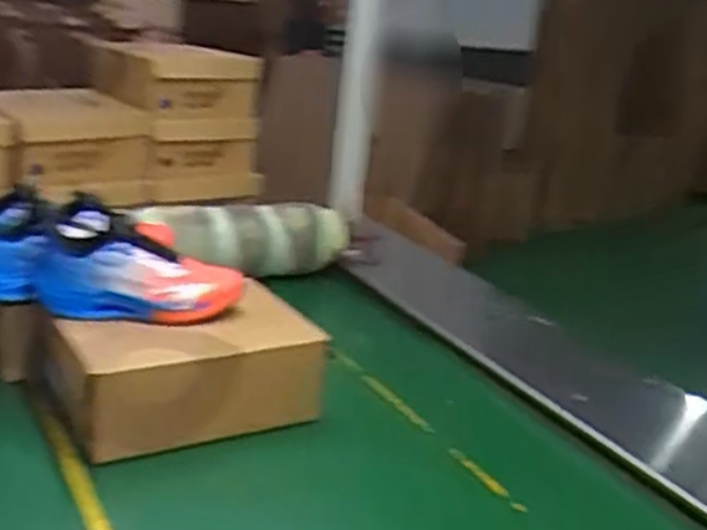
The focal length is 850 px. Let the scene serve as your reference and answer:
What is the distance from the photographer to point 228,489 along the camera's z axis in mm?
1077

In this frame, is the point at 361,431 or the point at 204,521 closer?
the point at 204,521

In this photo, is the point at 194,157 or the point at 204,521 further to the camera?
the point at 194,157

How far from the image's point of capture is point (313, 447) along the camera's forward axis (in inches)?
44.59

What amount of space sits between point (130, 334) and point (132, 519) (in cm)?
22.7

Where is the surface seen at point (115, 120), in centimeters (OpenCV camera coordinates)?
(-48.9, -29.7, 173.6)

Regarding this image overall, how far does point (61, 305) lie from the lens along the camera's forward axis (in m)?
1.10

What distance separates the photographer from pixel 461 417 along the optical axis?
1.27 meters

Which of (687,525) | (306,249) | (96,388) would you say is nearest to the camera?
(96,388)

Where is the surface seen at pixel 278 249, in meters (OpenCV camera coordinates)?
(-0.147, -0.030, 1.660)

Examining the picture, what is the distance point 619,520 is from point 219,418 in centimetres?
52.4

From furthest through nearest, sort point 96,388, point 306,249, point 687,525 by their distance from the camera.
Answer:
point 306,249 > point 687,525 > point 96,388

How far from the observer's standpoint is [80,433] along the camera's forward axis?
1.00 meters

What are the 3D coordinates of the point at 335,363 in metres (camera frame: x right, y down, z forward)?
(-0.026, 0.142, 1.225)

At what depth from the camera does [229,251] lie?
1.61 metres

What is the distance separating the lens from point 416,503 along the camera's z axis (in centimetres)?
109.7

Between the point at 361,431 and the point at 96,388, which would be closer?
the point at 96,388

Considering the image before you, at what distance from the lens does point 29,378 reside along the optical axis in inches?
45.95

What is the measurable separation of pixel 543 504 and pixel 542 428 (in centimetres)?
13.1

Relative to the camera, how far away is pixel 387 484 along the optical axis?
1.12 metres

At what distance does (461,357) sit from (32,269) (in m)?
0.69

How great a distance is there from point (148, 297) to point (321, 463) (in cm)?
31.4

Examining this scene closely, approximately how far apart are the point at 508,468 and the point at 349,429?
0.23 meters
